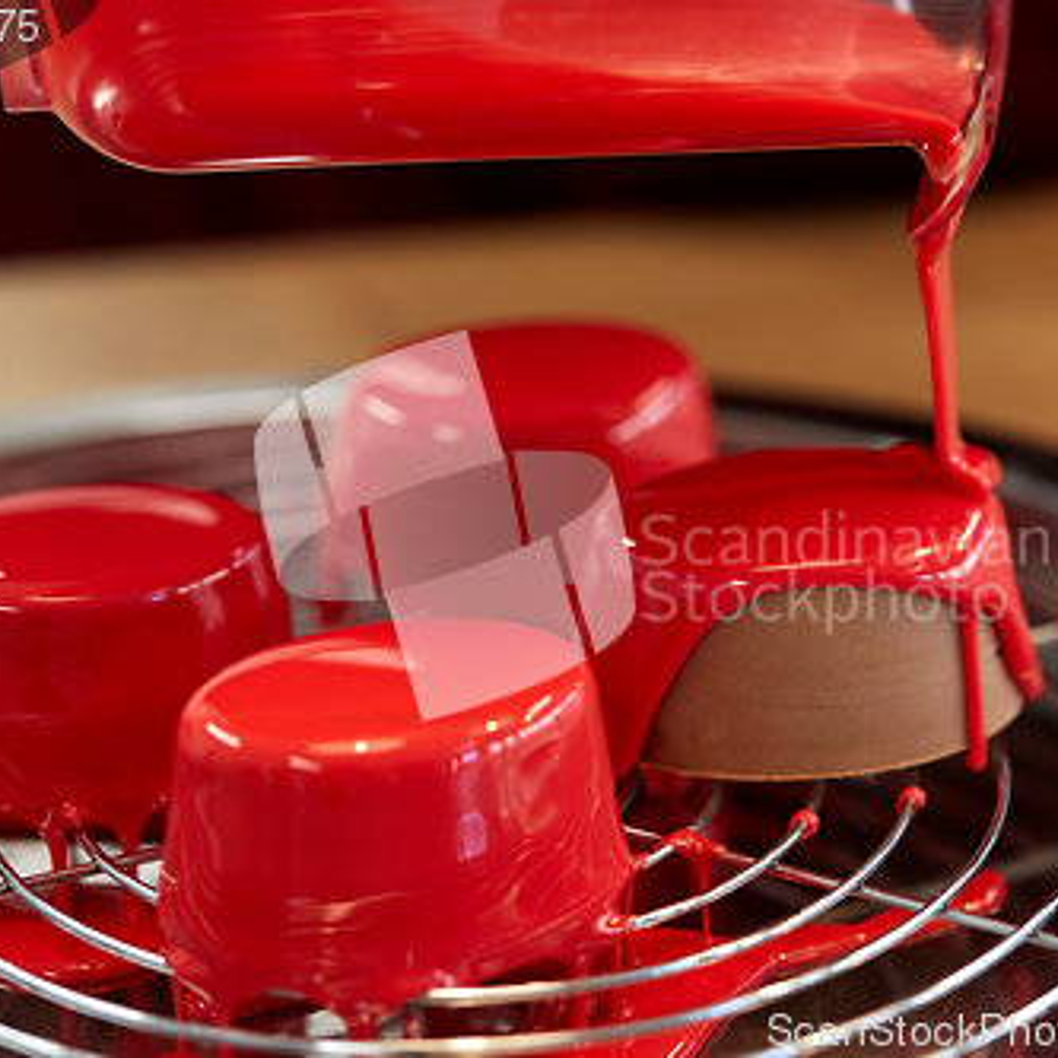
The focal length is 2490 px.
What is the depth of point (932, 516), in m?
0.459
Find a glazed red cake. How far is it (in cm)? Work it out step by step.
Pixel: (389, 824)
Edges: (163, 872), (611, 773)
Apparent size = sqrt((611 - 163)^2 + (872 - 773)^2) = 459 px
Actual size: about 7.2 cm
Distance = focal length * actual size / apparent size = 2490 * 7.2 / 459 = 39.1 cm
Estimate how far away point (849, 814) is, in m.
0.475
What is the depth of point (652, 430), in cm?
52.9
